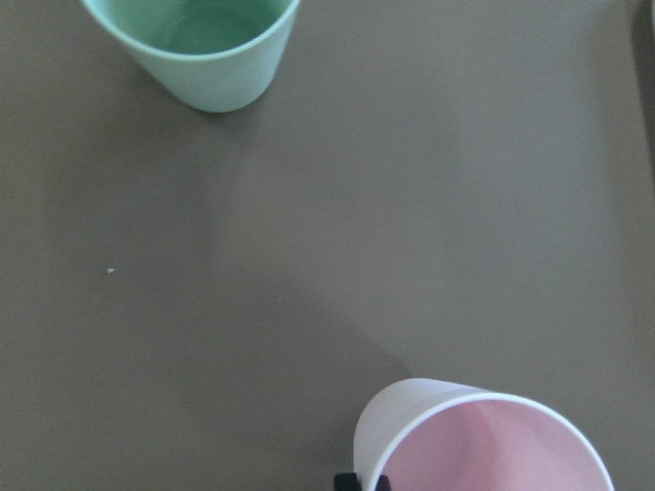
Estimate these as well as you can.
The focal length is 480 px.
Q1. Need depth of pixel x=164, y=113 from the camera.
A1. 230 mm.

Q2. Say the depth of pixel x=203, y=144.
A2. 232 mm.

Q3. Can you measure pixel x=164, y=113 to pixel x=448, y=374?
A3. 191 mm.

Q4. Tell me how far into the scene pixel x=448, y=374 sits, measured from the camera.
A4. 241 mm.

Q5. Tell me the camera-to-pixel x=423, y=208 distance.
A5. 244 mm.

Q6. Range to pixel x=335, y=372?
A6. 235 mm.

